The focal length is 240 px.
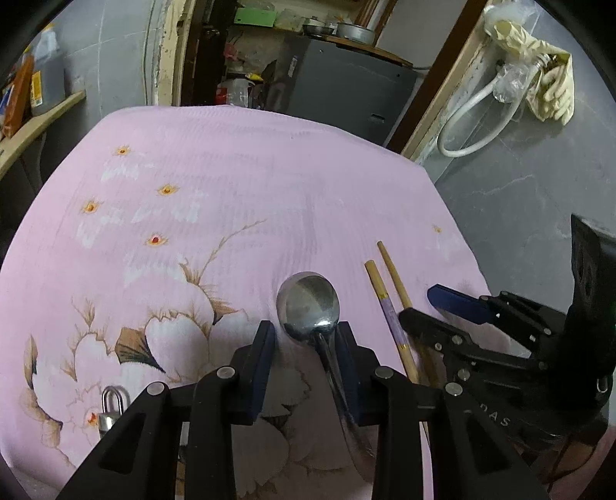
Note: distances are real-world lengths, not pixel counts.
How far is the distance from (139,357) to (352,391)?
104 millimetres

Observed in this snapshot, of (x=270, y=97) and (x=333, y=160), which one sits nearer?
(x=333, y=160)

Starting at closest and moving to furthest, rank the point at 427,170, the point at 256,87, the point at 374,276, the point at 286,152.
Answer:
the point at 374,276 < the point at 286,152 < the point at 427,170 < the point at 256,87

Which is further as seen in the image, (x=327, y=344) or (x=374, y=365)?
(x=327, y=344)

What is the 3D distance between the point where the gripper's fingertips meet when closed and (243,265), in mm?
52

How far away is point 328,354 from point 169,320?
87mm

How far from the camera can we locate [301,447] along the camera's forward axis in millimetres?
96

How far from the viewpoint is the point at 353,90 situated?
71.3 centimetres

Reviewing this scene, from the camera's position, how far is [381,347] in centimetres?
13.9

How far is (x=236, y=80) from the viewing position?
1.066 metres

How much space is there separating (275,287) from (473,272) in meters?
0.223

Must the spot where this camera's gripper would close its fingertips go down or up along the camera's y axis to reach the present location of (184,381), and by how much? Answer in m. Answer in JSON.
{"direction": "down", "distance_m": 0.021}

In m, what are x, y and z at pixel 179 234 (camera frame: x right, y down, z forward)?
(-0.080, -0.022, 0.137)

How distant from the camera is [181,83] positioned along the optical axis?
38.4 cm

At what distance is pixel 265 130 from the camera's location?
216 millimetres

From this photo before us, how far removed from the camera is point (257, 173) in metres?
0.184

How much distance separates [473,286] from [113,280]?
0.311m

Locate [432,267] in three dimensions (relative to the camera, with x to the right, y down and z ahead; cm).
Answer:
(11.8, -0.1, 19.6)

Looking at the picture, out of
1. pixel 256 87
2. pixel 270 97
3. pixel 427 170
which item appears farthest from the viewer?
pixel 256 87

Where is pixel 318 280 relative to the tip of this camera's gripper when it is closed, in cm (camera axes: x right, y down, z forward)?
(0.8, -2.7, 0.7)

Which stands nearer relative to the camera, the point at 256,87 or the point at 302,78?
the point at 302,78

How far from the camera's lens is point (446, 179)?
63.3 centimetres

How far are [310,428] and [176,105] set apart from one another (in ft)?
2.148

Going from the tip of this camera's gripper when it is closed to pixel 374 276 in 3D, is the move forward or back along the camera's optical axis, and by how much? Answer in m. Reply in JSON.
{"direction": "forward", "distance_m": 0.036}

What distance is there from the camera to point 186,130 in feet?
0.603

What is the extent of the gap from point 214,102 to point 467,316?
1426 millimetres

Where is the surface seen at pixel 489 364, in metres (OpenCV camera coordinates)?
(0.099, 0.051, 0.090)
